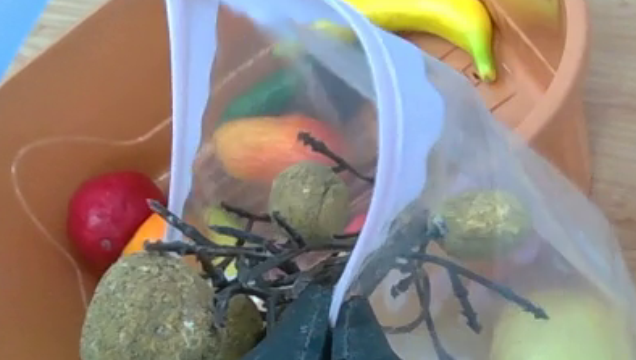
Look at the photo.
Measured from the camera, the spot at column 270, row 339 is 0.11 meters away.
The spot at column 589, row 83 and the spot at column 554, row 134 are 0.19 meters apart.
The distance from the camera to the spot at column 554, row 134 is 0.30 meters.
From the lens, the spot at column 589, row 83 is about 0.47 meters away.
